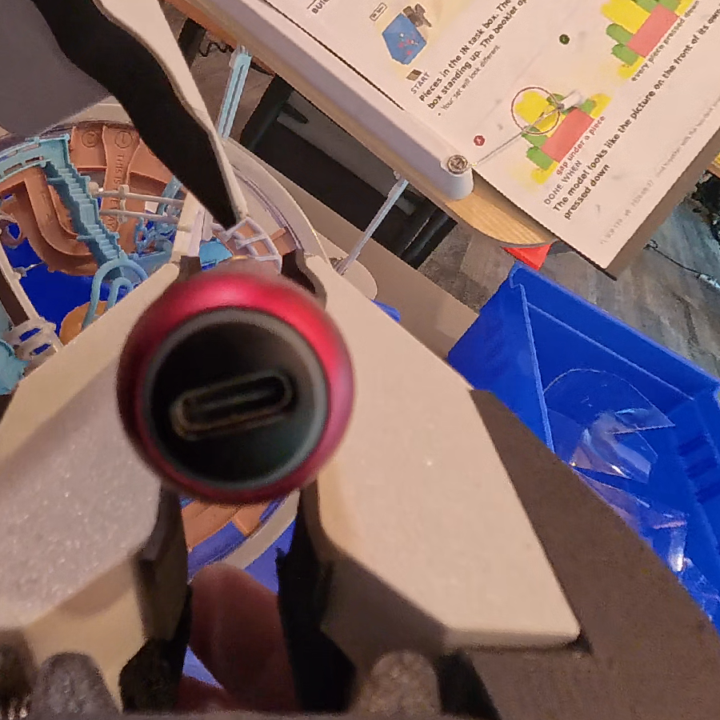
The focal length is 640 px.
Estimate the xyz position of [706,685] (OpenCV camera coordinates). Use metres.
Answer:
(0.030, 0.029, 0.068)

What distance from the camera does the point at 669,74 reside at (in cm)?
41.9

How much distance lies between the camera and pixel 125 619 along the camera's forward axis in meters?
0.068

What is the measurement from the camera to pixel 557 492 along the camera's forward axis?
8.5 cm

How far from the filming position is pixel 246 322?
4.8 cm

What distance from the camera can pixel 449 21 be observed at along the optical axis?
1.305 feet

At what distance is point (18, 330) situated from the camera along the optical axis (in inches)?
7.41

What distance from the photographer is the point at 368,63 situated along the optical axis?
383 millimetres

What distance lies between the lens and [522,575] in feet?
0.244

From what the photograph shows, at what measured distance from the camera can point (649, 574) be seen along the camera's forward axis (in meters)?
0.078

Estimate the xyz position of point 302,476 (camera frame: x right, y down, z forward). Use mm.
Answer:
(-5, 9, 52)
